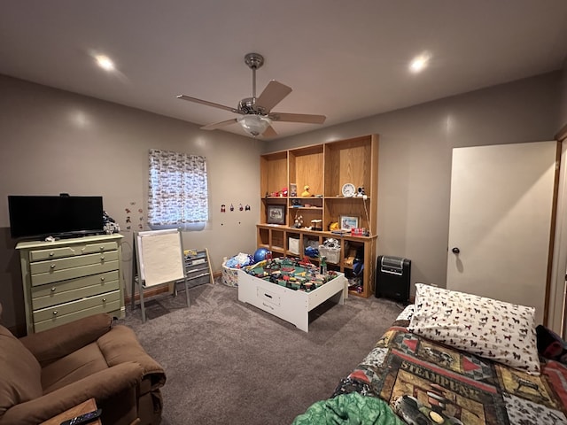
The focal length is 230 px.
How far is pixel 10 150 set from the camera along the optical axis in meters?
2.46

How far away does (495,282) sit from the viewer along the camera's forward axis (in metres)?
2.43

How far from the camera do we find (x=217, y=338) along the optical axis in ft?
8.09

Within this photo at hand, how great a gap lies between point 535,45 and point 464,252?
1.94 metres

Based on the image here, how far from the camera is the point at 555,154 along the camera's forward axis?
2152mm

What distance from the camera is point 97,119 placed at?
2951 millimetres

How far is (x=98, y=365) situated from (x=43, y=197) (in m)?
2.07

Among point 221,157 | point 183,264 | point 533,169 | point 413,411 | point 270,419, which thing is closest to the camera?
point 413,411

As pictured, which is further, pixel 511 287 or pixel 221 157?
pixel 221 157

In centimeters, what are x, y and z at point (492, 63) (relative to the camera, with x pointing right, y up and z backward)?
(192, 137, -214)

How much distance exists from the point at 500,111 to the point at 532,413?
2841mm

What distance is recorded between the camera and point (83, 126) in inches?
113

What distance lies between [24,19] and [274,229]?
12.7 ft

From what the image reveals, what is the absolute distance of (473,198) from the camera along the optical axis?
8.26 ft

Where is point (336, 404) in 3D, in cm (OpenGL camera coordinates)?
(24, -87, -106)

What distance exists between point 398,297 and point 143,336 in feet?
10.3

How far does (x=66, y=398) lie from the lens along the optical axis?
41.3 inches

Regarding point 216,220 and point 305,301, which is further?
point 216,220

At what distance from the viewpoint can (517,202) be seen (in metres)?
2.32

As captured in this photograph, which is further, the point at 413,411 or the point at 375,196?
the point at 375,196

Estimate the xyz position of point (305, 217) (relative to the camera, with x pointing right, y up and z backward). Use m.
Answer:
(0.43, -0.10, -4.57)

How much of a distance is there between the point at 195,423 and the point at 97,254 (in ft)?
6.84

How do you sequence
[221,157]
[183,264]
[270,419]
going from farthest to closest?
[221,157], [183,264], [270,419]
